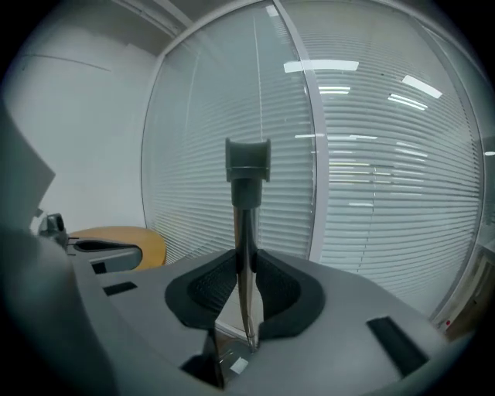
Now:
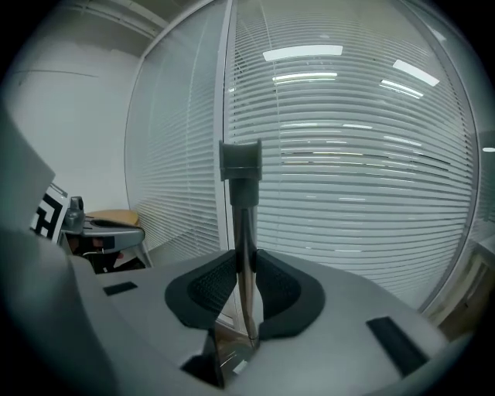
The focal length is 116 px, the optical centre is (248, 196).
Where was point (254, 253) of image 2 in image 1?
on the gripper
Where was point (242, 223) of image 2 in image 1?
on the gripper
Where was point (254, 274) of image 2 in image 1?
on the gripper
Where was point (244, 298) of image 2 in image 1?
on the gripper
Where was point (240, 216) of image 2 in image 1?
on the gripper
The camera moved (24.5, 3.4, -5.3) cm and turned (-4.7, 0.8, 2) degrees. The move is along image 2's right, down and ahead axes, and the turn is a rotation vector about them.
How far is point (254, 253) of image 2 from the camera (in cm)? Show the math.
In image 1: it moves with the camera, so can't triangulate
Estimated depth ~ 9.9 cm
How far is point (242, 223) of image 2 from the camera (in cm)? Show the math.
In image 1: it moves with the camera, so can't triangulate
Estimated depth ~ 9.3 cm
